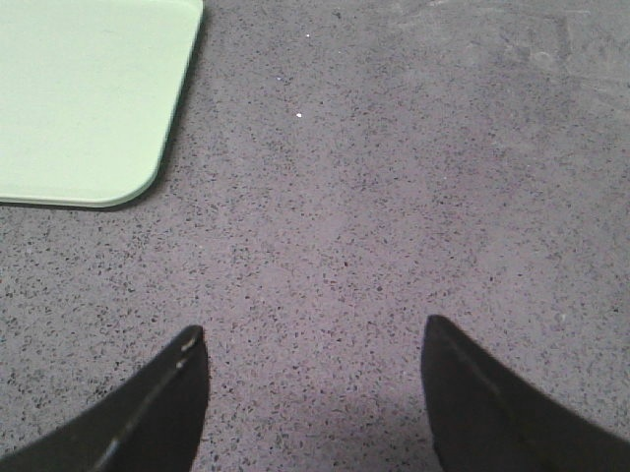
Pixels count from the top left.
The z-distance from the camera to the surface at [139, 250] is 31.3 centimetres.
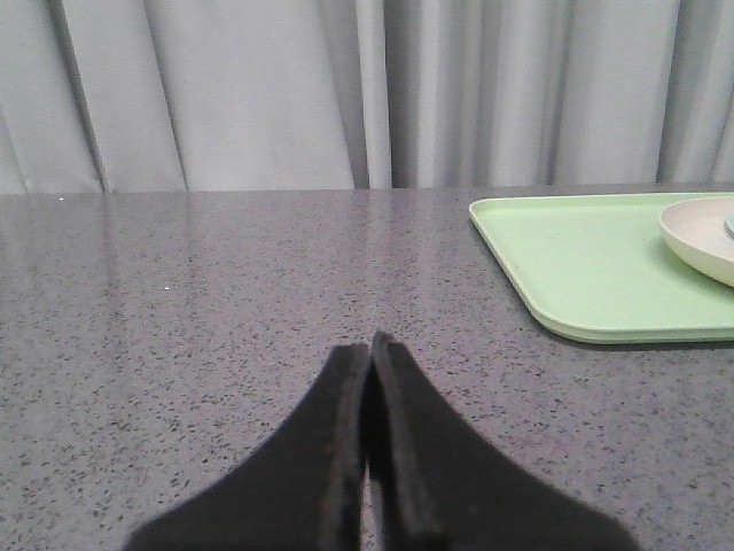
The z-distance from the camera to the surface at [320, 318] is 35.2 centimetres.
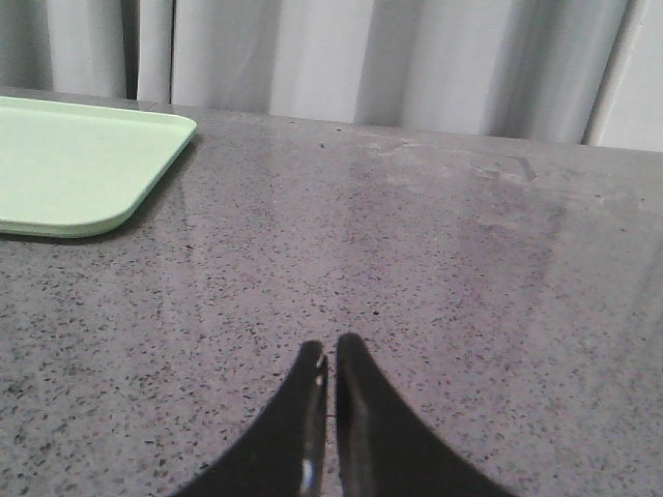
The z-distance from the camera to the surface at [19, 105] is 52.8 centimetres.
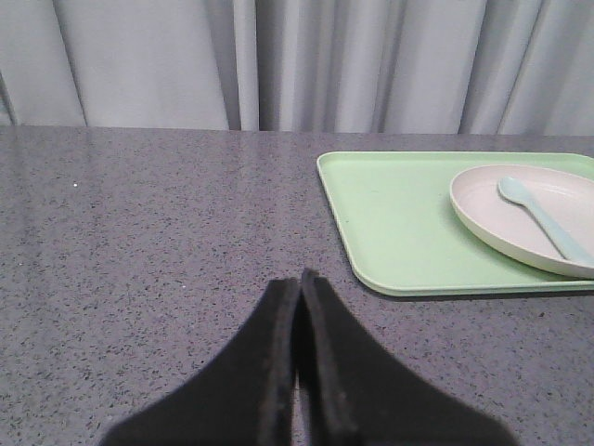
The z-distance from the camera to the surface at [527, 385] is 29.5 centimetres.
